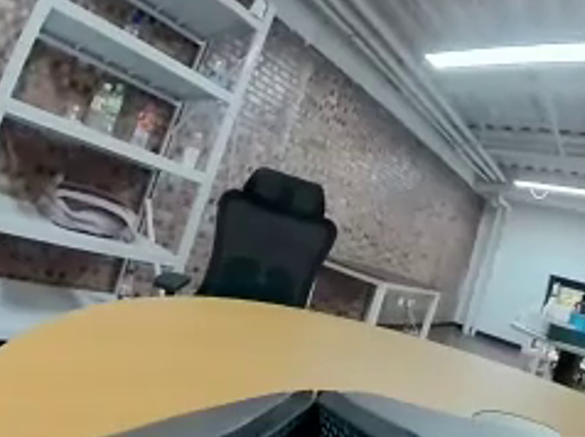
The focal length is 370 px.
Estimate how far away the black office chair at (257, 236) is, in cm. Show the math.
Actual size ≈ 45.0 cm
Edges: (218, 227), (328, 254)
Size in pixels = √((328 − 218)² + (254 − 227)²) = 113 px
Depth = focal length × actual size / size in pixels = 370 × 45.0 / 113 = 147.3 cm
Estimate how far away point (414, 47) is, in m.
3.42
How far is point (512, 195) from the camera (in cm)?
503.3
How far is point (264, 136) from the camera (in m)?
2.63
